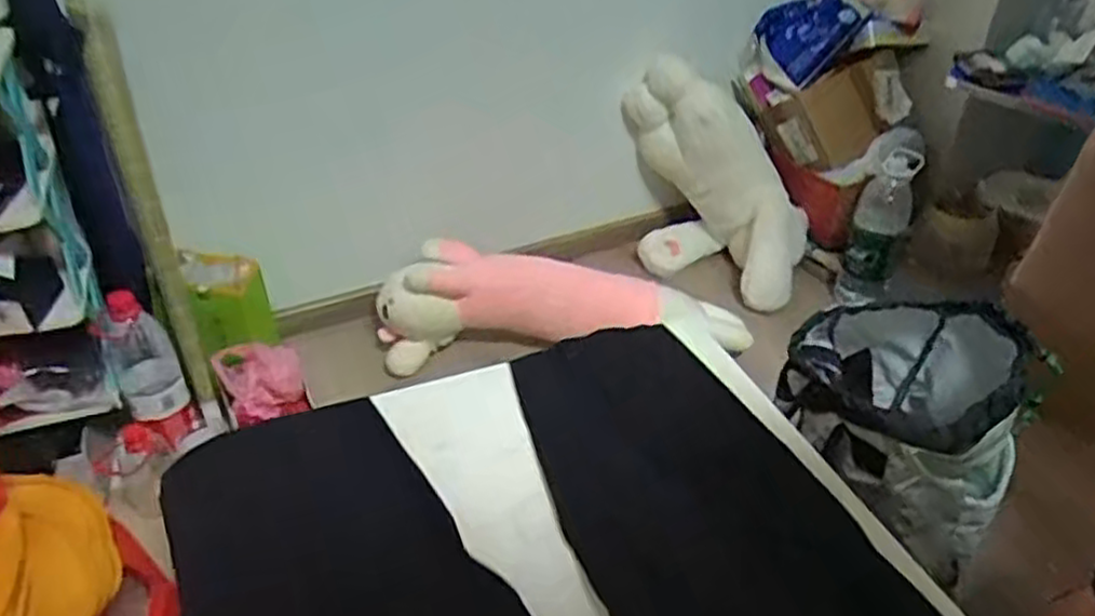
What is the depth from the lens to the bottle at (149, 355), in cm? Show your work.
Edges: (111, 291), (169, 417)
Real size across the view ≈ 20.4 cm
Size in the image = √((169 − 111)² + (417 − 291)²) = 139 px
Focal length ≈ 780 px
Distance from the camera = focal length × real size / size in the image = 780 × 20.4 / 139 = 114.5 cm
